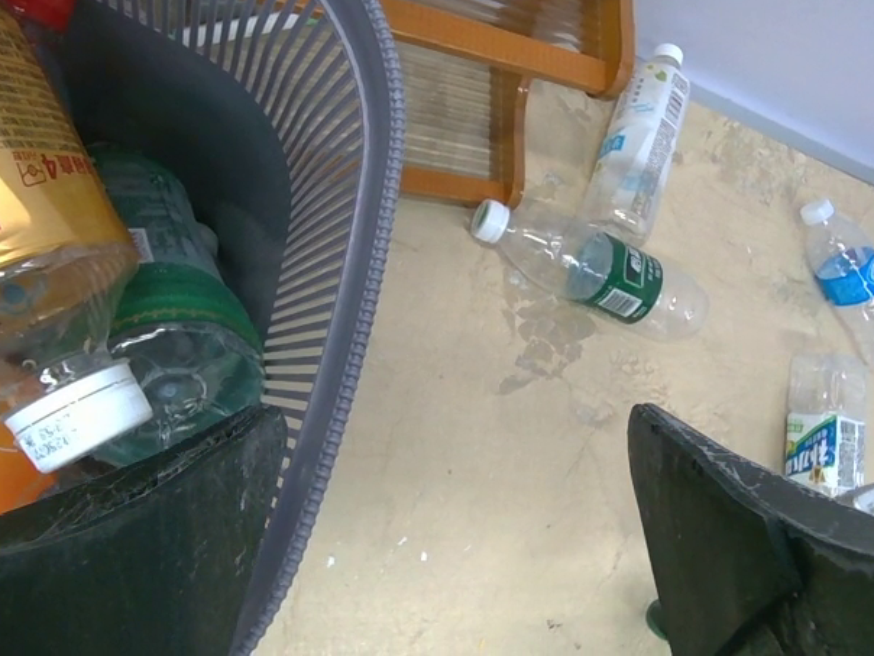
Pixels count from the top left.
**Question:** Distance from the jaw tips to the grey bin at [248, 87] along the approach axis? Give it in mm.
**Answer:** About 160 mm.

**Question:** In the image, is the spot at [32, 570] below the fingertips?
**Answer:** Yes.

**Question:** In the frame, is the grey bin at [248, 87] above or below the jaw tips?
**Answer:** Above.

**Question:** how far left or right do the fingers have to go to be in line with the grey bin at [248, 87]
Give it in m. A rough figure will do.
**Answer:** Left 0.09 m.

